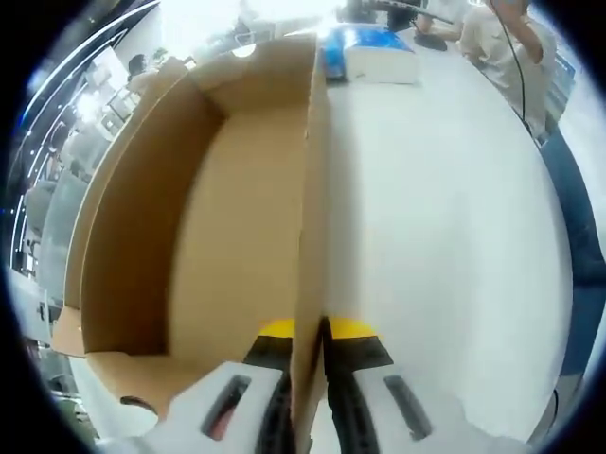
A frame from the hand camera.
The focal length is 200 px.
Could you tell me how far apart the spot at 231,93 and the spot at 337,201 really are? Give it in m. 0.181 meters.
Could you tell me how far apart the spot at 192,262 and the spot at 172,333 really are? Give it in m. 0.072 meters.
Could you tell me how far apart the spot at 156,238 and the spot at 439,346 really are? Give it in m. 0.251 meters.
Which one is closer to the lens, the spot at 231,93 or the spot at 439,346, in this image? The spot at 439,346.
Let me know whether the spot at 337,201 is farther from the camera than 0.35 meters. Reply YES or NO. NO.
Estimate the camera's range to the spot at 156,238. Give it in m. 0.146 meters.
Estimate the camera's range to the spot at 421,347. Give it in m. 0.106 meters.
